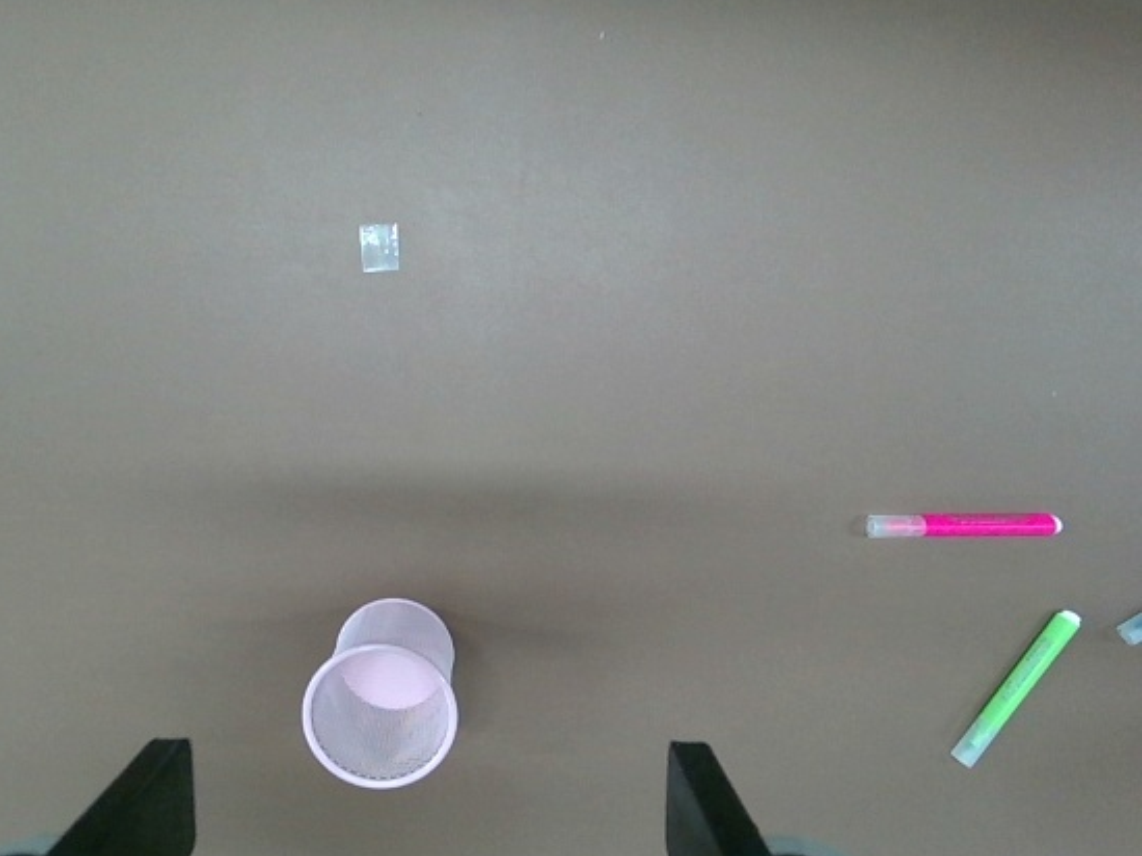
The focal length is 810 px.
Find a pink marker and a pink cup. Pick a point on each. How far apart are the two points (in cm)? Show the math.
Pink marker: at (960, 528), depth ≈ 55.0 cm
Pink cup: at (378, 692), depth ≈ 55.6 cm
Difference in the image plane ≈ 41.6 cm
Depth difference = 55.6 - 55.0 = 0.6 cm
Total distance = sqrt(difference in the image plane^2 + depth difference^2) = sqrt(41.6^2 + 0.6^2) = 41.6 cm
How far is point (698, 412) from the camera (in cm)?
54.0
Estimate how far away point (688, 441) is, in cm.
54.3
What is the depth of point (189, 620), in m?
0.561
